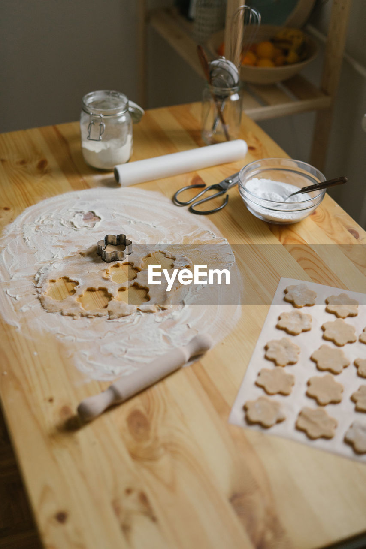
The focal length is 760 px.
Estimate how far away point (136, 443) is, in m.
1.23
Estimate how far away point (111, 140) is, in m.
1.70
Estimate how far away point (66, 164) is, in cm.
177.0
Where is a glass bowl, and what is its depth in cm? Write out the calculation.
Position in the image: (276, 190)
Edges: (238, 185), (324, 193)
Size in the image = sqrt((324 - 238)**2 + (193 - 185)**2) = 86 px
Real size ~ 18.5 cm
Distance = focal length * real size / size in the image = 760 * 18.5 / 86 = 163.5 cm
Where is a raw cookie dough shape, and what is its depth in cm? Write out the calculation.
Position in the image: (111, 285)
Edges: (36, 287), (186, 286)
Size in the image = sqrt((186 - 36)**2 + (287 - 286)**2) = 150 px
Real size ~ 28.5 cm
Distance = focal length * real size / size in the image = 760 * 28.5 / 150 = 144.4 cm
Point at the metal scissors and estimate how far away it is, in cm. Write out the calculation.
Position in the image: (215, 186)
Edges: (176, 205), (237, 182)
Size in the image = sqrt((237 - 176)**2 + (205 - 182)**2) = 65 px
Real size ~ 14.5 cm
Distance = focal length * real size / size in the image = 760 * 14.5 / 65 = 169.5 cm
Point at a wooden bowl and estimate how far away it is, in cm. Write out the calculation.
Position in the image: (267, 70)
Edges: (209, 50), (310, 62)
Size in the image = sqrt((310 - 209)**2 + (62 - 50)**2) = 102 px
Real size ~ 27.8 cm
Distance = focal length * real size / size in the image = 760 * 27.8 / 102 = 207.1 cm
